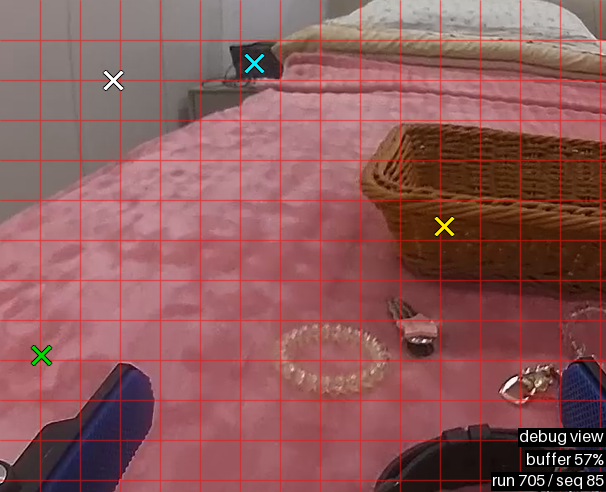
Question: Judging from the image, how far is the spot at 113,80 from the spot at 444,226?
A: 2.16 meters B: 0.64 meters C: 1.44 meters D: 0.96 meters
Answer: C

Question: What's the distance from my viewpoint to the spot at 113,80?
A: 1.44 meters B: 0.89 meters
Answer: A

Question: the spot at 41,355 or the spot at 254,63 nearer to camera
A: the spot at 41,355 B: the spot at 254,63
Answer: A

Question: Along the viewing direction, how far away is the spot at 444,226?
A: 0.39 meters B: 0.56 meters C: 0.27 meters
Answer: C

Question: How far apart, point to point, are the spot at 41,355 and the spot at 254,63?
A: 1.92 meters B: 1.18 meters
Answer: A

